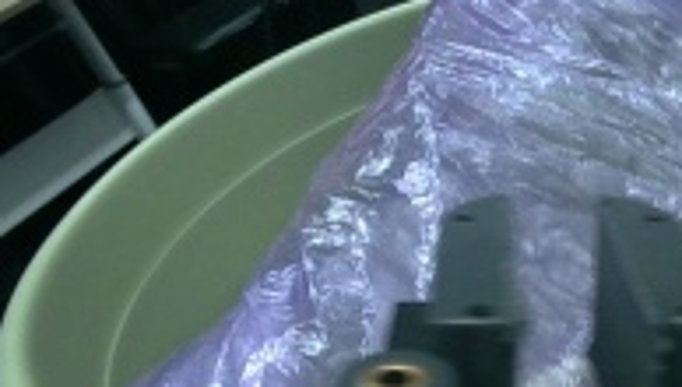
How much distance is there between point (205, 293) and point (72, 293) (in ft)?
0.182

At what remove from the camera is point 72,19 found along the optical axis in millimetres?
1967

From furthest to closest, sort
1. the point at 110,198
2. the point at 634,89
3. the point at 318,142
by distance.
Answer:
the point at 318,142 > the point at 110,198 > the point at 634,89

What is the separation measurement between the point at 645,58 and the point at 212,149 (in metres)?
0.187

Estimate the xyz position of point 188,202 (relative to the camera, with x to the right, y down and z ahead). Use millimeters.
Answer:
(-52, 4, 285)

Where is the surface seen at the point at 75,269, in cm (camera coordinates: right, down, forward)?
(-7.6, 2.3, 24.2)

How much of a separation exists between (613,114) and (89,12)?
84.60 inches

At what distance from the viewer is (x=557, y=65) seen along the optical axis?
0.450ft

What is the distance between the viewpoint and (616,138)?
0.125 meters

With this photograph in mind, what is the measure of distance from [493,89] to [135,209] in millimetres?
165

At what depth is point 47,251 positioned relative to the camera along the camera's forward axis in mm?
239

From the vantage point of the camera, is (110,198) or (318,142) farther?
(318,142)

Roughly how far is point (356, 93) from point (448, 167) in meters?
0.186

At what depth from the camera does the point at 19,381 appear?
18.6cm

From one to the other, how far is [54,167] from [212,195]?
1.867 meters

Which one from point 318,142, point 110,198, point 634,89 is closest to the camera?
point 634,89

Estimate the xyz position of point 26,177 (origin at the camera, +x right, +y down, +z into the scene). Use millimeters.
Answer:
(-735, -31, 2012)

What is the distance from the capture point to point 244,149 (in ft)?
0.985

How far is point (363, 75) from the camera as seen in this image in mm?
308

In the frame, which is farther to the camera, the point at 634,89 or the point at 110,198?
the point at 110,198

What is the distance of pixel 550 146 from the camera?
0.126 meters

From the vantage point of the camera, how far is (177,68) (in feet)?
6.569
